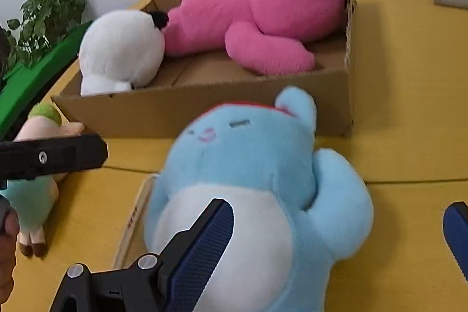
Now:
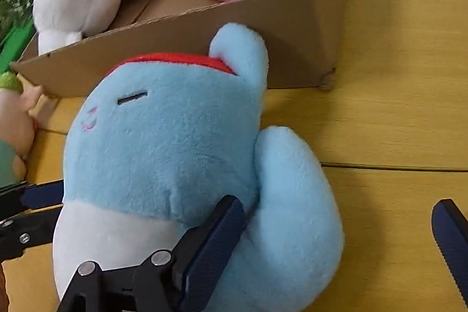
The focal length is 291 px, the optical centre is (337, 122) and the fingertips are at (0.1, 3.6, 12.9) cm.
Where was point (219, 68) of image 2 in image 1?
[291, 115]
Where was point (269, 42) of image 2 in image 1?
[316, 101]
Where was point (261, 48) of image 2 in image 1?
[313, 104]
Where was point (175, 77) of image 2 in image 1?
[266, 115]
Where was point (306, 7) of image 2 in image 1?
[344, 82]
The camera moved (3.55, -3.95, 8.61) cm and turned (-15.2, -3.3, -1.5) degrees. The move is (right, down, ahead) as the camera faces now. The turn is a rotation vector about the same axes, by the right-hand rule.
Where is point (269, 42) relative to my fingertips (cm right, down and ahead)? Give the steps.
Match in image 1: (316, 101)
Lens distortion: small
Corrected for the turn = (316, 101) rotated by (15.2, 3.3, 1.5) degrees = (334, 20)
Disparity in x = 334 − 269 = 65 px
Pixels from centre = 334 − 337 = -3 px
Depth = (focal length × move right − pixels from centre × move ahead) ÷ disparity = (291 × 3.55 − (-3) × 8.61) ÷ 65 = (1033.05 − (-25.83)) ÷ 65 = 1058.88 ÷ 65 = 16.3 cm
Right of the camera ≈ -4.0 cm
Down from the camera ≈ -4.7 cm
Offset = (right, down, depth) − fingertips = (-4.0, -4.7, 16.3) − (0.1, 3.6, 12.9) = (-4.1, -8.3, 3.4) cm
Between the fingers? no
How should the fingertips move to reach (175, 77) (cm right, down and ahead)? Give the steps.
Match in image 1: (266, 115)
Lens distortion: too large to triangulate
Depth by eye ≈ 11.0 cm
Right of the camera ≈ -7.0 cm
Down from the camera ≈ -1.9 cm
Offset = (right, down, depth) − fingertips = (-7.0, -1.9, 11.0) − (0.1, 3.6, 12.9) = (-7.1, -5.5, -1.9) cm
Between the fingers? no
